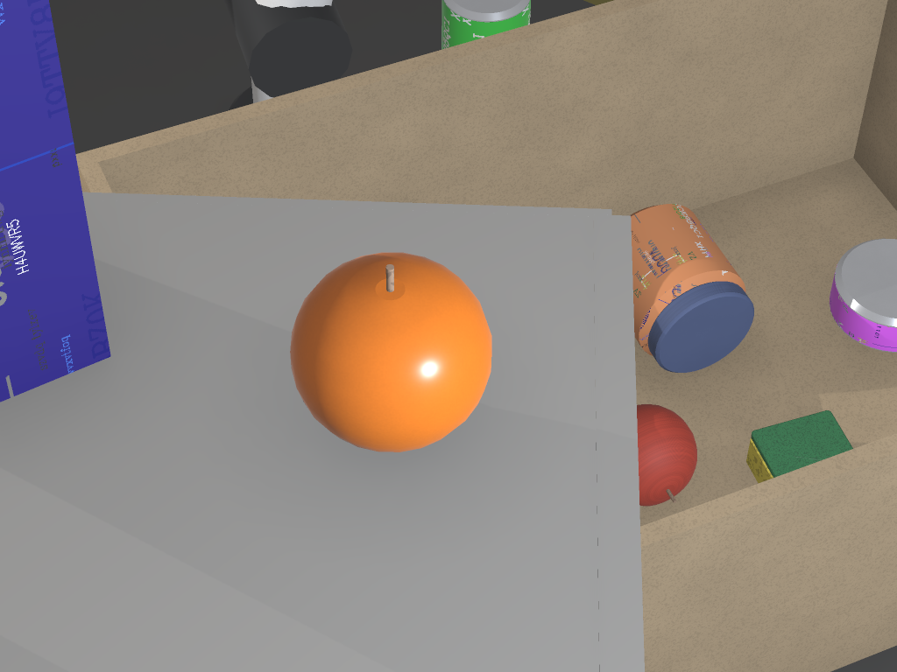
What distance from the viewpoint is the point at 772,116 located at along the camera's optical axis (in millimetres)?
1511

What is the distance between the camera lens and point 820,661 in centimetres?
127.3

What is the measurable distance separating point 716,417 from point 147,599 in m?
0.825

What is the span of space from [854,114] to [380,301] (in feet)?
3.196

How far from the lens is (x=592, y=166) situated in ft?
4.812

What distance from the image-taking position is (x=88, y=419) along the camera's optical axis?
689 millimetres

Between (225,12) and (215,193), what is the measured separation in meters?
0.409

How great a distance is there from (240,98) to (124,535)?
0.954 meters

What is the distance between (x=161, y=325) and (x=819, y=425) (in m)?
0.744

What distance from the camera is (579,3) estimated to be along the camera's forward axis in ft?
5.611

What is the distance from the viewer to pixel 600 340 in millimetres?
714

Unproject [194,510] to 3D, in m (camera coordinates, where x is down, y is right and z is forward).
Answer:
(0.056, -0.081, 0.665)

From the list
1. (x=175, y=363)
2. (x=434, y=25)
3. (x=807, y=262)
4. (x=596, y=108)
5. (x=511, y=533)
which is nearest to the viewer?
(x=511, y=533)

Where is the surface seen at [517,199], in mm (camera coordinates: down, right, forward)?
(-96, 48, 1458)

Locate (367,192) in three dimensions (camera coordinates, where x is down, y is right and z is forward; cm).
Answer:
(-9.6, -5.4, 138.8)

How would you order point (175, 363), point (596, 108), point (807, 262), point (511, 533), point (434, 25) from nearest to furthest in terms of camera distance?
point (511, 533) → point (175, 363) → point (596, 108) → point (807, 262) → point (434, 25)

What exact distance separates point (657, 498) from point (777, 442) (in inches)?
3.61

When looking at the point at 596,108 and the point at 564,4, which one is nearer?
the point at 596,108

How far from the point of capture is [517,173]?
4.719 ft

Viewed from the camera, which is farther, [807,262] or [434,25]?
[434,25]

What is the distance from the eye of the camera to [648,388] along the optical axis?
1436 mm

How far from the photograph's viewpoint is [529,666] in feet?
2.061

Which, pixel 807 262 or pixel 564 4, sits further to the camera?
pixel 564 4
